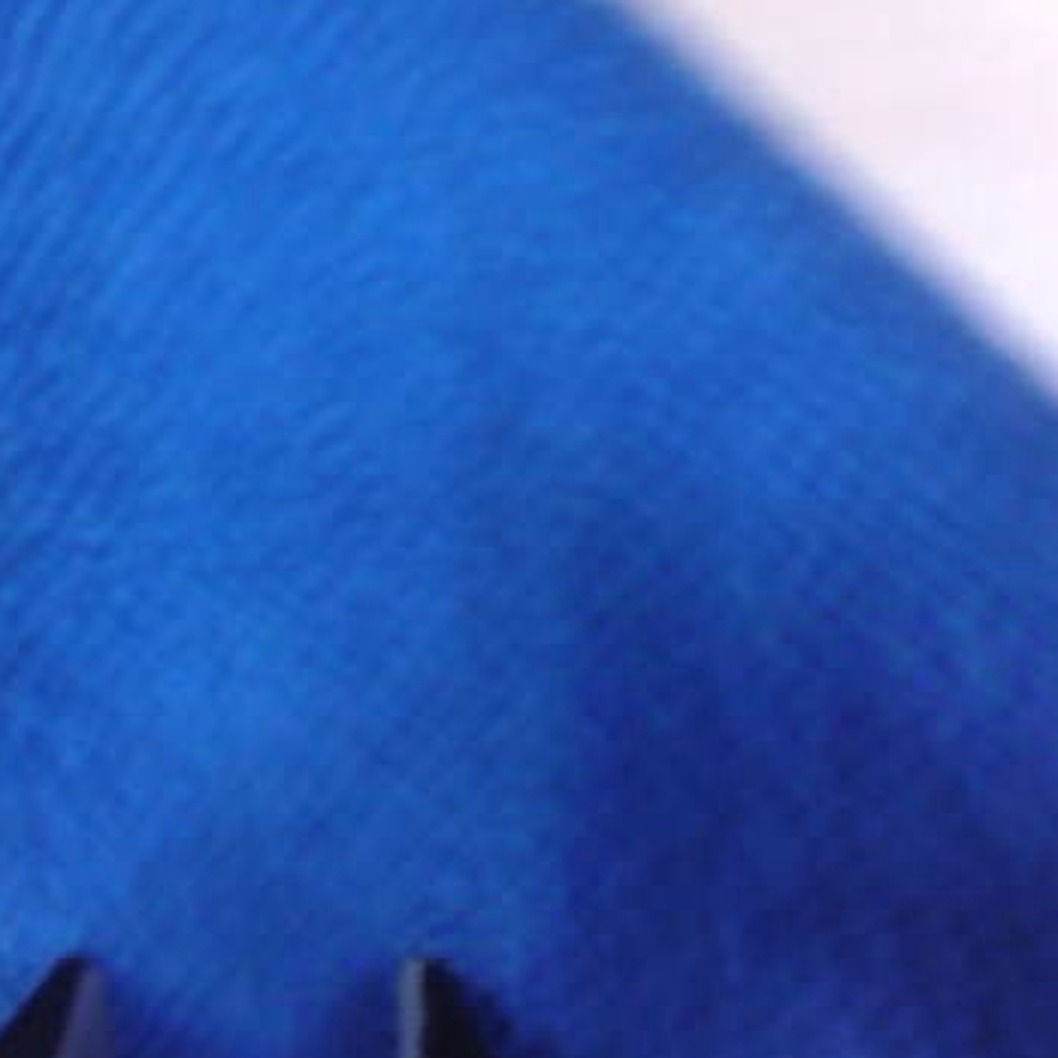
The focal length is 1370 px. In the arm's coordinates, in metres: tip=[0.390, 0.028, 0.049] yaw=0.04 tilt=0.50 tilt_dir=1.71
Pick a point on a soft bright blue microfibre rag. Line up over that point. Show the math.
Soft bright blue microfibre rag: at (125, 412)
Spot straight below the gripper: (282, 887)
Error right in the picture ≈ -0.013 m
Error up in the picture ≈ 0.040 m
Picture right, in the arm's axes = (cos(yaw), sin(yaw)) = (cos(0.04), sin(0.04)) = (0.999, 0.040)
Picture up, in the arm's axes = (-sin(yaw), cos(yaw)) = (-0.040, 0.999)
Move = error right × picture right + error up × picture up = -0.013 × (0.999, 0.040) + 0.040 × (-0.040, 0.999) = (-0.015, 0.039) m
Goal = tip + move = (0.390, 0.028) + (-0.015, 0.039) = (0.375, 0.067) m
Distance to move = √((-0.015)² + 0.039²) = 0.042 m
Lined up before moving (within 0.02 m)? 0.042 ≥ 0.02, so no
